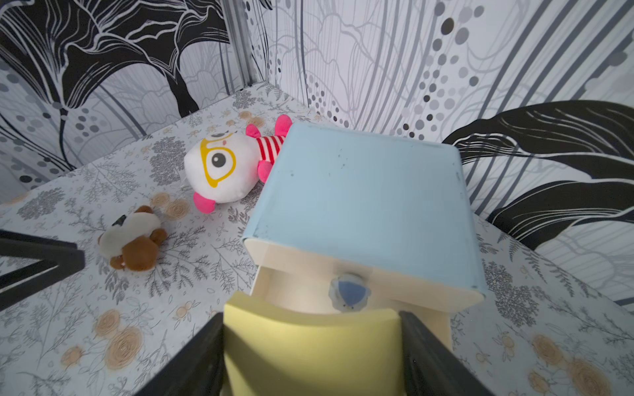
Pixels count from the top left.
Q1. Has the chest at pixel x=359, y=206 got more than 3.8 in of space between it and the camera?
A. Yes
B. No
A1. A. Yes

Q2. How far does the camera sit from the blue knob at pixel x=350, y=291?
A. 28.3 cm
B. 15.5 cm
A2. B. 15.5 cm

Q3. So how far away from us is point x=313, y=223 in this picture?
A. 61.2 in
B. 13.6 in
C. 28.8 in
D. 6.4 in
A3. D. 6.4 in

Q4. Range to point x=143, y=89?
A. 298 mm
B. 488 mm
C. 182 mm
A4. B. 488 mm

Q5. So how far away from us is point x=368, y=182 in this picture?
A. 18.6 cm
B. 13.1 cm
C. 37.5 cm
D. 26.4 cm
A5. A. 18.6 cm

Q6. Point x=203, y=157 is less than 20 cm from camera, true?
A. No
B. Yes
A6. A. No

